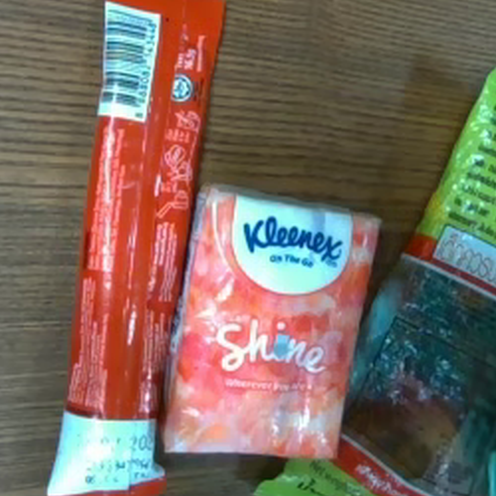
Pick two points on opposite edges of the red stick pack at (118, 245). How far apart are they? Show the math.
Real size ≈ 2.9 cm
Endpoints: (81, 241), (184, 253)
Size in the image = √((184 - 81)² + (253 - 241)²) = 104 px
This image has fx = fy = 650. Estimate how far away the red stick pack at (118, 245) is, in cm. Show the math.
Distance from the camera = focal length × real size / size in the image = 650 × 2.9 / 104 = 18.1 cm
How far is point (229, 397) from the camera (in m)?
0.18
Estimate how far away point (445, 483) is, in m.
0.21
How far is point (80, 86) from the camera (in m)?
0.18
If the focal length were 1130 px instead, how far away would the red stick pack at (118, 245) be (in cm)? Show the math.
Distance from the camera = focal length × real size / size in the image = 1130 × 2.9 / 104 = 31.5 cm
